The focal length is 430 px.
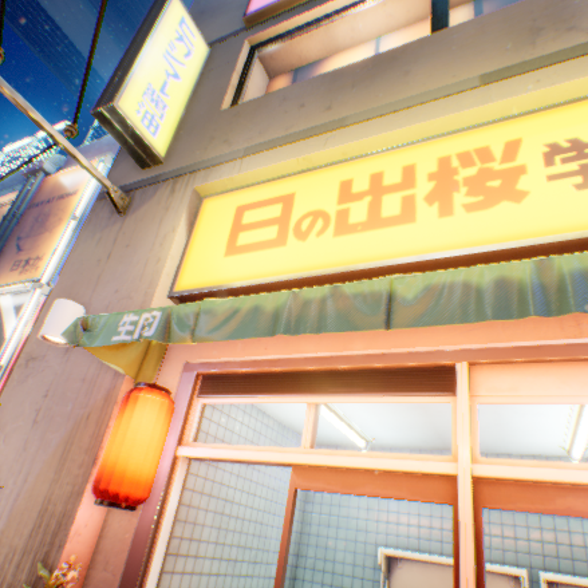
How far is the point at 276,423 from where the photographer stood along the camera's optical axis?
544 cm

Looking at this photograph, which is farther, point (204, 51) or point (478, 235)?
point (204, 51)

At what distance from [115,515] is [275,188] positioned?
3.45m

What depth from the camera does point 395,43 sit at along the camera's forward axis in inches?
238

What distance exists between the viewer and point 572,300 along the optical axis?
1821 mm

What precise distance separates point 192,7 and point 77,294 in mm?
6559

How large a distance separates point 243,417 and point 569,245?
3.55m

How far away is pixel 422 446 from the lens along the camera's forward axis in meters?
5.51

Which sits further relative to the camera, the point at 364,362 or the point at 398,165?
the point at 398,165

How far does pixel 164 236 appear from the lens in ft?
16.0

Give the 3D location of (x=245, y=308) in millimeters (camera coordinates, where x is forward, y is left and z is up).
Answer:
(2676, 298, -100)

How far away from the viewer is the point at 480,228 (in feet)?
10.7

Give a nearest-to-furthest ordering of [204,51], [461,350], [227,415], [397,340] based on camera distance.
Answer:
[461,350] < [397,340] < [227,415] < [204,51]

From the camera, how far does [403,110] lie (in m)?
4.21

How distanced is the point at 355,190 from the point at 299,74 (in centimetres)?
360

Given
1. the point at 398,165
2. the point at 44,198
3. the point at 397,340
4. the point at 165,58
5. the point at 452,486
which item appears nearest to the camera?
the point at 452,486

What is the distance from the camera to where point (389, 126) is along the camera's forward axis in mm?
4181

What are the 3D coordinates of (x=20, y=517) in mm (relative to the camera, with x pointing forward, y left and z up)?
(3551, 2332, -1918)

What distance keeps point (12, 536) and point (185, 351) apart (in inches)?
81.9

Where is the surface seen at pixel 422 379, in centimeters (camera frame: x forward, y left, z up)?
(303, -93, -62)

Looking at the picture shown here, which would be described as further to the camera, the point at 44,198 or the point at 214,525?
the point at 44,198

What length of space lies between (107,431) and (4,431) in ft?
4.78

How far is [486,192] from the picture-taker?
3418 millimetres
